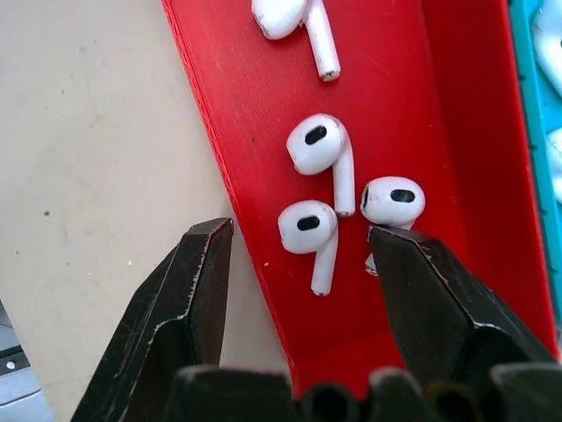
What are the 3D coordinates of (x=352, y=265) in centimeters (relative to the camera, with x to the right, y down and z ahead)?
(2.6, 1.9, 12.1)

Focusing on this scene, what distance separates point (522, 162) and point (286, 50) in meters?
0.08

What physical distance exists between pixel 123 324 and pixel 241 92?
84mm

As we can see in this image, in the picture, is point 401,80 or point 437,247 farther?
point 401,80

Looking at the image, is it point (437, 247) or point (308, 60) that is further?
point (308, 60)

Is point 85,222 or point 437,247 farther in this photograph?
point 85,222

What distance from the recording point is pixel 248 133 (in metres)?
0.12

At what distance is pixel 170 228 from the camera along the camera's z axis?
125 millimetres

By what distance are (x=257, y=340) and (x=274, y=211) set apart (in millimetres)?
48

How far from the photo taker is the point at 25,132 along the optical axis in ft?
0.39

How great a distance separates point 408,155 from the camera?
0.394ft

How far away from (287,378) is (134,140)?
99 millimetres

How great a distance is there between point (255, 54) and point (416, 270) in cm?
8.5

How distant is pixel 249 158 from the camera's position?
11.9 centimetres

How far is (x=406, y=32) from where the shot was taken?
11.5 centimetres

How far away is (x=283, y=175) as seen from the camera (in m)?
0.12

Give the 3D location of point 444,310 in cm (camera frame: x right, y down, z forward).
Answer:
(3.2, 1.9, 6.5)

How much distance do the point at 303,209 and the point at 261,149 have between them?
27mm

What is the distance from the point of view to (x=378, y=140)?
11.9 centimetres

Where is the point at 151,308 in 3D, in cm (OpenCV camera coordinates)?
(-2.3, 1.8, 6.3)

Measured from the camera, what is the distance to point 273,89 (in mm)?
116
